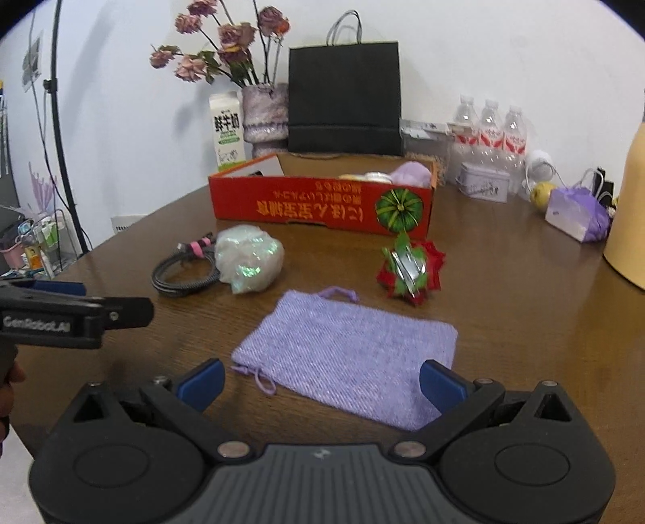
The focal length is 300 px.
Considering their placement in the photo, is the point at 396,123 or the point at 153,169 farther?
the point at 153,169

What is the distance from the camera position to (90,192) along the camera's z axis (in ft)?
3.51

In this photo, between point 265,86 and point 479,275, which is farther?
point 265,86

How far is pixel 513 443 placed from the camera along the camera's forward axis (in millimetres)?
50

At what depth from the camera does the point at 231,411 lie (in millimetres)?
169

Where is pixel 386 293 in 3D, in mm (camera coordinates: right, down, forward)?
(57, 2, 268)

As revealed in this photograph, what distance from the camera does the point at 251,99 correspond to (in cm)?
58.3

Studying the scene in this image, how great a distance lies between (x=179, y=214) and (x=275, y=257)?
0.35 meters

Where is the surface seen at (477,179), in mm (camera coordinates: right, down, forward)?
(317, -229, 529)

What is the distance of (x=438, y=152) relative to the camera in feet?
1.85

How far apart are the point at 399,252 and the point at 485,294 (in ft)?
0.33

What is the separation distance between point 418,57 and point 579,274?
594 millimetres

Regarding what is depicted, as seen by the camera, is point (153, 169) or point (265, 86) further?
point (153, 169)

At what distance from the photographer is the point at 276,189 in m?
0.39

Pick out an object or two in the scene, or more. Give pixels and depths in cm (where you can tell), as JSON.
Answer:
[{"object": "red cardboard box", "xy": [319, 208], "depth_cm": 38.3}, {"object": "flat purple pouch", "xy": [347, 355], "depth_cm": 20.2}, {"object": "coiled grey cable", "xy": [182, 274]}]

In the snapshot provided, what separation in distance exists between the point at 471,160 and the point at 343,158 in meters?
0.31

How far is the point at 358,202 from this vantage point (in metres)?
0.36

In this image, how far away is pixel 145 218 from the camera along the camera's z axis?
50.8 centimetres
